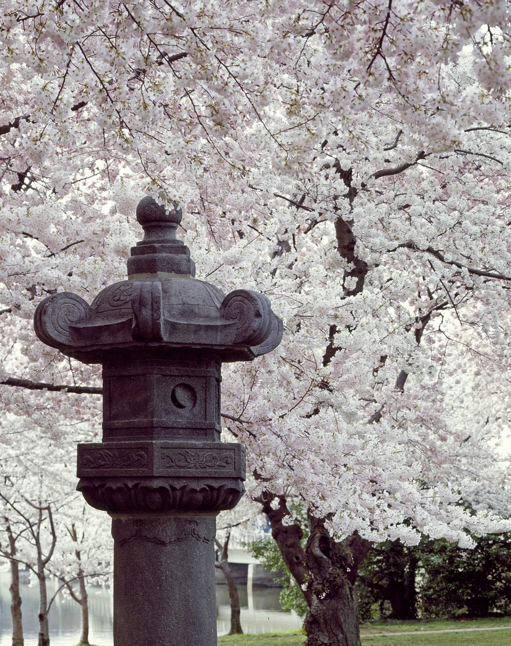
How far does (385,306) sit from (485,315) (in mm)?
1439

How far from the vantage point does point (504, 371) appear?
19297 mm

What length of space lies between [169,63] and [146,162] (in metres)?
3.86

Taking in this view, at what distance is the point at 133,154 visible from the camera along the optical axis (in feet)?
34.4

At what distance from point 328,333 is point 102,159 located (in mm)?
3161

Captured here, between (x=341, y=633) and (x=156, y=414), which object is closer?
(x=156, y=414)

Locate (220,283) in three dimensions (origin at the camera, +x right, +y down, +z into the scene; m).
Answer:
(-0.31, -0.35, 9.74)

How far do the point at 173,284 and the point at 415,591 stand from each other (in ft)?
68.6

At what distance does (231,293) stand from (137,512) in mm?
1366

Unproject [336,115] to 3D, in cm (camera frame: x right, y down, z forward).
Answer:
(49, -125, 665)

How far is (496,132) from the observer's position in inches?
518

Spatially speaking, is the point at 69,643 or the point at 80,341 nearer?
the point at 80,341

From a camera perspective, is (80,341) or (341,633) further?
(341,633)

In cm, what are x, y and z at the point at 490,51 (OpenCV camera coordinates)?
(97, -112, 458)

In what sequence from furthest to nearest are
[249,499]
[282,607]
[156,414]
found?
[282,607] → [249,499] → [156,414]

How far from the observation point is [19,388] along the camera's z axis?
1155cm

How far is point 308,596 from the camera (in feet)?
42.7

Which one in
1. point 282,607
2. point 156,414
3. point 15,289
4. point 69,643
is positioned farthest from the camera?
point 282,607

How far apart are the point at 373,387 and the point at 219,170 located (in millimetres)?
5524

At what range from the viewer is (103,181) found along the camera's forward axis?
1203 centimetres

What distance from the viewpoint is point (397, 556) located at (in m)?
25.0

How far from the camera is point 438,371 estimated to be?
17.5 metres

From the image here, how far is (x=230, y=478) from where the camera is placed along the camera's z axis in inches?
242
